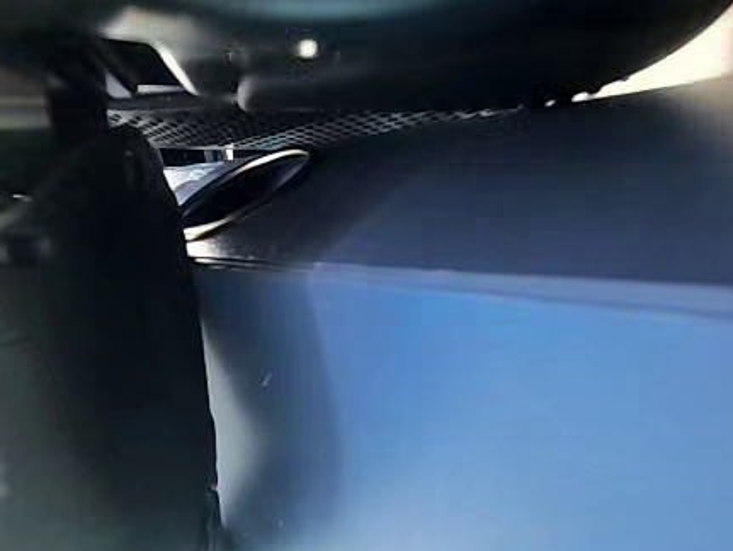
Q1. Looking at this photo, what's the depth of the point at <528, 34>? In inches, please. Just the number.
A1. 2.6

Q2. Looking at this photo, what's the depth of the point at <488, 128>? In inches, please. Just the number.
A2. 3.4

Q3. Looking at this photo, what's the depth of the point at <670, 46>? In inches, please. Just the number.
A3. 3.0

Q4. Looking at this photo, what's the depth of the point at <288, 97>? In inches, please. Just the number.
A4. 2.5

